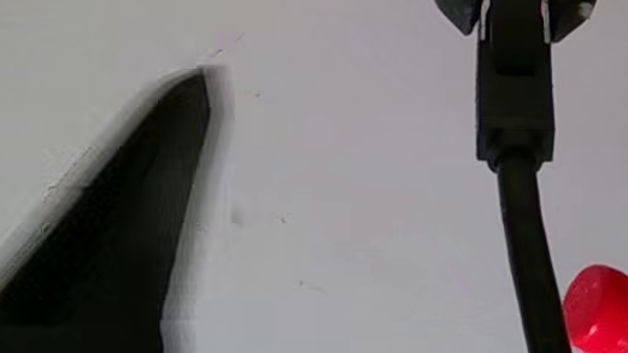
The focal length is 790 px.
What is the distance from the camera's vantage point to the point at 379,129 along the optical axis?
1.539 ft

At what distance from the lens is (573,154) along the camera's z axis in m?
0.490

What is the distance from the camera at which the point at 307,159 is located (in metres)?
0.456

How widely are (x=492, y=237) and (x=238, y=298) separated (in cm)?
15.3

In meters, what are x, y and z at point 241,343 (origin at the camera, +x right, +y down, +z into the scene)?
(-0.035, 0.086, 0.422)

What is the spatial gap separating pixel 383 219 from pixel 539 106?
34.8 centimetres

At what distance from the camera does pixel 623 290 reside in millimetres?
264

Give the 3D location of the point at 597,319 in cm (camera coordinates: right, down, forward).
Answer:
(9.8, 5.0, 26.1)

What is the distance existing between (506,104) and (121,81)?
368 mm

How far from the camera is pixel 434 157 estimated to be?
47.1 cm

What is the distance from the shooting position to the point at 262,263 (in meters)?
0.435

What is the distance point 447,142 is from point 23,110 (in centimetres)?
23.7

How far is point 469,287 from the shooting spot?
1.481ft

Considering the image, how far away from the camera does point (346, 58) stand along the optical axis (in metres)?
0.479

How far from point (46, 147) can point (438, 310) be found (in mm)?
229

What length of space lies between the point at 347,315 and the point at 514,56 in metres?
0.334

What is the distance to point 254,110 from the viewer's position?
1.507 feet

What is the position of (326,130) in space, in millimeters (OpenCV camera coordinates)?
(9, -27, 463)
